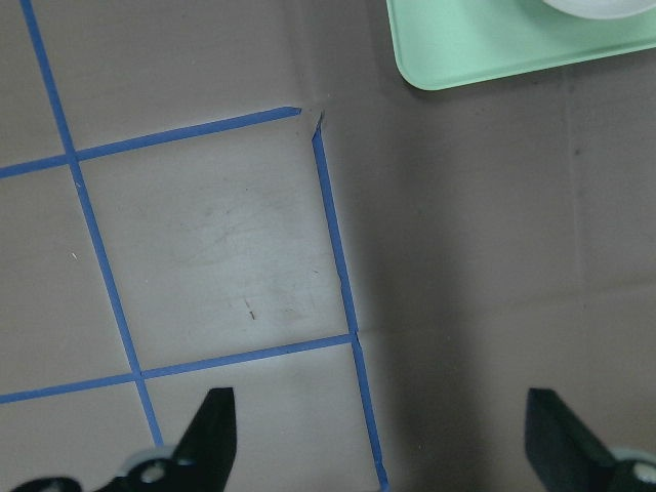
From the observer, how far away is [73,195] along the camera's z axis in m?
0.483

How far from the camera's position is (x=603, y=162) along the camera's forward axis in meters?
0.468

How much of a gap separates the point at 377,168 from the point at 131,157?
0.798ft

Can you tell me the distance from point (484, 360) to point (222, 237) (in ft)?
1.007

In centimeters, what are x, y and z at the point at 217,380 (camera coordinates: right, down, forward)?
(-13.1, 14.9, 52.7)

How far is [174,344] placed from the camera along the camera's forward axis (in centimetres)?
51.8

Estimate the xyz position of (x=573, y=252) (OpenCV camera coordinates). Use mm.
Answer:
(242, 7, 489)

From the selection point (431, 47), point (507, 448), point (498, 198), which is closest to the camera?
point (431, 47)

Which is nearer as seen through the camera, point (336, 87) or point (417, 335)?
point (336, 87)

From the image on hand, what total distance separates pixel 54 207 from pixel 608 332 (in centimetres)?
59.1

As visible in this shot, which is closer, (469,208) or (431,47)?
(431,47)

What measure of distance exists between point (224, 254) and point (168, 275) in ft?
0.211

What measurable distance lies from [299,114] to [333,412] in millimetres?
322

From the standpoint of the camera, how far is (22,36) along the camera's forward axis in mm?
450

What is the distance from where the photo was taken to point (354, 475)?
55.2cm

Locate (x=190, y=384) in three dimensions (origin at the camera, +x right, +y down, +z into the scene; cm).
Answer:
(-16.1, 15.4, 52.8)

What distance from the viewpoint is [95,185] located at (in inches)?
18.91

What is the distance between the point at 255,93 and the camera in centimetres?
45.8

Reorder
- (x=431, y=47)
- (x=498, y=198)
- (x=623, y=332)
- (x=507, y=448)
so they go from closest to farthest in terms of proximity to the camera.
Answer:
(x=431, y=47), (x=498, y=198), (x=623, y=332), (x=507, y=448)

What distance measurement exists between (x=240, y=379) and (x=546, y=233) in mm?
359

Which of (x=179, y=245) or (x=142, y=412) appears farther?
(x=142, y=412)

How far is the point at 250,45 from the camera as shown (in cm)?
44.9

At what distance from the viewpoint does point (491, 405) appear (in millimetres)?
529
